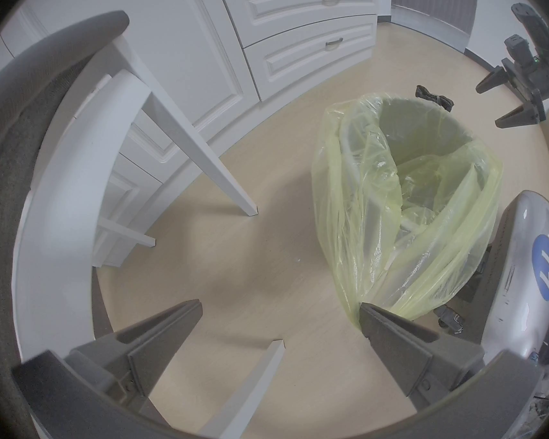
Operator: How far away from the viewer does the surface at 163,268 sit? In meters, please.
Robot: About 0.450 meters
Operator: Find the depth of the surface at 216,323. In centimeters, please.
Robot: About 36.0 centimeters
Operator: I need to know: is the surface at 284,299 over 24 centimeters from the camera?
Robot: Yes
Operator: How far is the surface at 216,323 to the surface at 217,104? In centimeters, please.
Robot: About 57.8 centimeters
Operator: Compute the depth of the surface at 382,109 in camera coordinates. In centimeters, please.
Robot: About 19.3 centimeters
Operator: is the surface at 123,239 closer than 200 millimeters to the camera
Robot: No
